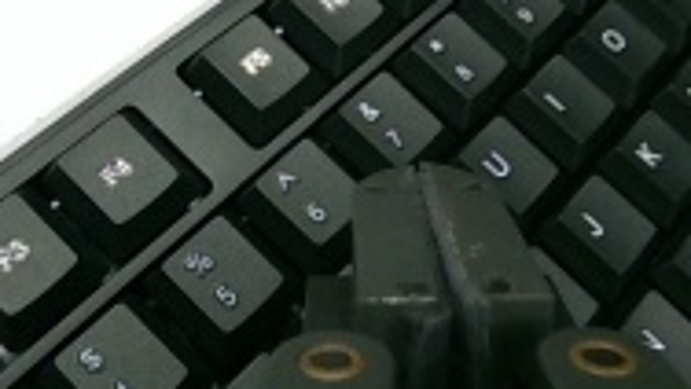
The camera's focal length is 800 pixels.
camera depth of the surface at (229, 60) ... 0.129 meters
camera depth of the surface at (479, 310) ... 0.075 meters
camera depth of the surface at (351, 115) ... 0.130 meters
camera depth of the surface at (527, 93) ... 0.140 meters
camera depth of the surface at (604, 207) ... 0.134 meters
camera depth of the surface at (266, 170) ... 0.128 meters
